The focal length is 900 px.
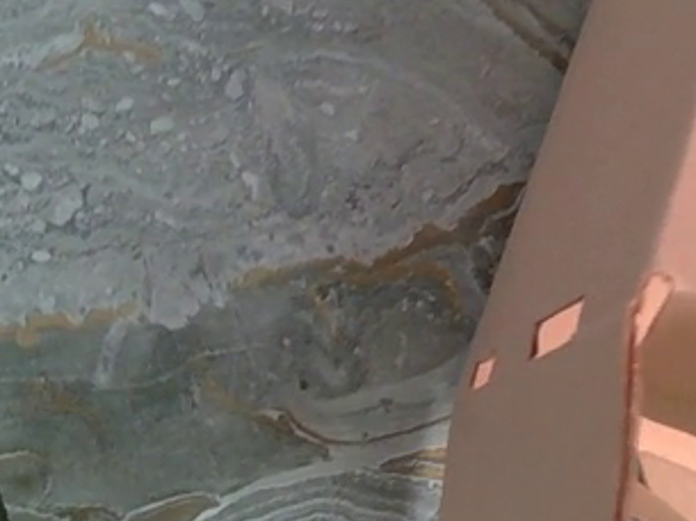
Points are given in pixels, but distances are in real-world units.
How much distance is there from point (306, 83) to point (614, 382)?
0.11m

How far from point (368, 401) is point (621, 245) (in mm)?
93

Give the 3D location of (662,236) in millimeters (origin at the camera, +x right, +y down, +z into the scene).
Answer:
(26, -2, 72)

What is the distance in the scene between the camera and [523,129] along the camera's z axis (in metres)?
0.18

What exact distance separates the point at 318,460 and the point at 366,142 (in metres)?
0.06

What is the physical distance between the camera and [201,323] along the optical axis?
164 mm

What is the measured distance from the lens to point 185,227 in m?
0.17

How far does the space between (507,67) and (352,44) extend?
34mm

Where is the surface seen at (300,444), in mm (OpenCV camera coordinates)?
(-8, 33, 165)

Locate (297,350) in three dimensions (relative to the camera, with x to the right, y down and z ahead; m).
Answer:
(-0.009, 0.016, 0.167)

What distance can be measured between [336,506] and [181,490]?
2.8 cm

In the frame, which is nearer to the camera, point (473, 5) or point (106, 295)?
point (106, 295)

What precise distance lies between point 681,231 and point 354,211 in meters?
0.10

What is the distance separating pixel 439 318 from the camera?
174mm

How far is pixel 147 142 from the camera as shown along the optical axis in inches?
6.53

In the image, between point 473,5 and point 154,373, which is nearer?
point 154,373

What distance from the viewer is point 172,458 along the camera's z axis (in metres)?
0.16

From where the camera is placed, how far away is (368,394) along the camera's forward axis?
0.555 ft

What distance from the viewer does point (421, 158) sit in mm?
178

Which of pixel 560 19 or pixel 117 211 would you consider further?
pixel 560 19

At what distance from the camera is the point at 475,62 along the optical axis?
0.604ft
